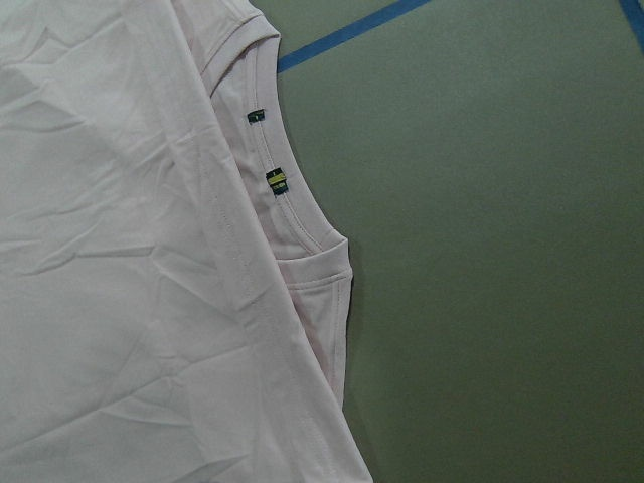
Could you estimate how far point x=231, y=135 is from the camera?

33.2 cm.

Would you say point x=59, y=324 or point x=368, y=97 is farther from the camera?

Point x=59, y=324.

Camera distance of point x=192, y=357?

32.6 cm.

